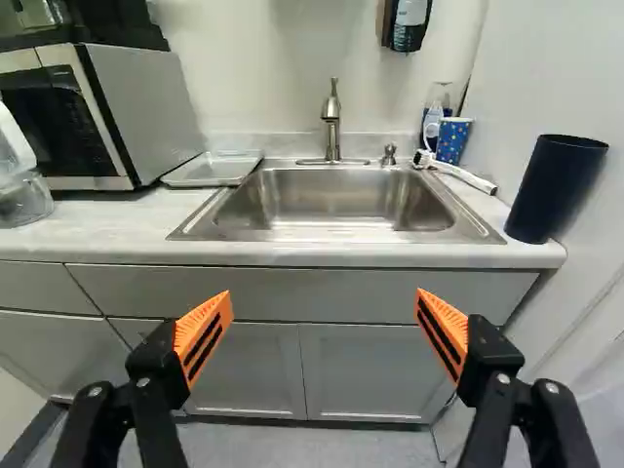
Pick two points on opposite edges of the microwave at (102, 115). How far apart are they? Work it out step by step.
True span ≈ 30.7 cm
Endpoints: (102, 45), (102, 189)
Span in the image = 189 − 45 = 144 px
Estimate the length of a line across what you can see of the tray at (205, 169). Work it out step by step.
True span ≈ 24.4 cm
Endpoints: (172, 171), (256, 166)
Span in the image = √((256 − 172)² + (171 − 166)²) = 84 px
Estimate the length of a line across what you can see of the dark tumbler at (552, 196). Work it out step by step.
True span ≈ 18.1 cm
Endpoints: (534, 244), (576, 136)
Span in the image = √((576 − 534)² + (244 − 136)²) = 116 px
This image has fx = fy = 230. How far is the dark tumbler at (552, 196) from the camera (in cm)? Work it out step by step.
Depth = focal length × true span ÷ span in the image = 230 × 18.1 ÷ 116 = 35.9 cm
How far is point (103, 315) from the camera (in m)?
0.541
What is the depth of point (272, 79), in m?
0.781
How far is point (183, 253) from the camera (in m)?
0.421
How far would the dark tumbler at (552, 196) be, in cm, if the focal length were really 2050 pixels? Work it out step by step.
Depth = focal length × true span ÷ span in the image = 2050 × 18.1 ÷ 116 = 319.9 cm
